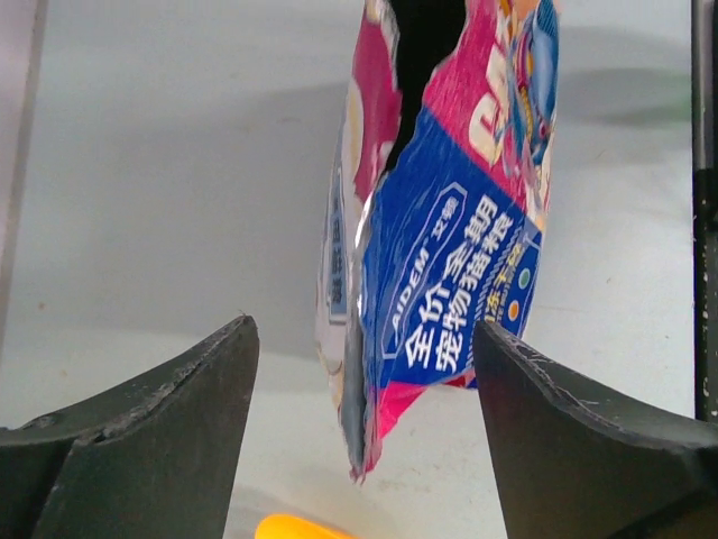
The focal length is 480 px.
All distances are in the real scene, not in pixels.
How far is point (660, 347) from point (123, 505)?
460mm

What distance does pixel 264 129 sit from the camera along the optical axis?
512 mm

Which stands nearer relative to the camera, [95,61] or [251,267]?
[251,267]

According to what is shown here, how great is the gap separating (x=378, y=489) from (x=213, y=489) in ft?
1.215

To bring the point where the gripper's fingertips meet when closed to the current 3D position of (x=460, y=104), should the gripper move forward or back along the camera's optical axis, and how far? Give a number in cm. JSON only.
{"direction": "forward", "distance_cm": 1.9}

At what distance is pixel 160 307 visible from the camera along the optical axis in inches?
20.13

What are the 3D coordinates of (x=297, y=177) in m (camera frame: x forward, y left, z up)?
(0.499, 0.063, 0.094)

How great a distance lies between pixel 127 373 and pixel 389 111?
1.528ft

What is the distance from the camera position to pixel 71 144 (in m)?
0.556

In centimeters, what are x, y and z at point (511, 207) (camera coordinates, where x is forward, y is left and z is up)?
(23.1, -7.3, 3.0)

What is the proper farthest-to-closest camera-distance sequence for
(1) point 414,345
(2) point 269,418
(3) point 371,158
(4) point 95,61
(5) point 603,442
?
(4) point 95,61
(2) point 269,418
(1) point 414,345
(3) point 371,158
(5) point 603,442

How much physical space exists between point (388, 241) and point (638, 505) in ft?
0.380

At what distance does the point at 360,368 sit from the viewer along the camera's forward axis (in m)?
0.162

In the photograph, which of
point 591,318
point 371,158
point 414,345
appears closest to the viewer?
point 371,158

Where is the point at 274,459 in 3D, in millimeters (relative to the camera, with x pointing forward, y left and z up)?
(471, 83, -186)

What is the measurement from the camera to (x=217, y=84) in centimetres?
52.9

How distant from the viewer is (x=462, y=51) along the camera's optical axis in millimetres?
166

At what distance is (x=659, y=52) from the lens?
0.447 m

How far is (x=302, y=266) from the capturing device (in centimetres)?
48.7

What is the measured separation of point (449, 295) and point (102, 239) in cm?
45.0

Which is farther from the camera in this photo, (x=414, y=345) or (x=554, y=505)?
(x=414, y=345)

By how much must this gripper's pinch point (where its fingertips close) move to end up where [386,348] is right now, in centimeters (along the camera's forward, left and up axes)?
(3.9, -1.0, -1.3)

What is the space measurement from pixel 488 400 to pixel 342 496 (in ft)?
1.217

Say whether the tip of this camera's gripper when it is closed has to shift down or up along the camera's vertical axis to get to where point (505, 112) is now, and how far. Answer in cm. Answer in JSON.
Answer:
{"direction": "up", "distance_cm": 8.2}

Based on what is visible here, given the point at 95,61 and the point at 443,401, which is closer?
the point at 443,401

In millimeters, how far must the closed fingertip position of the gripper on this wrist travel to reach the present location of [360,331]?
11

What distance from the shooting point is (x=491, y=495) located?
431 mm
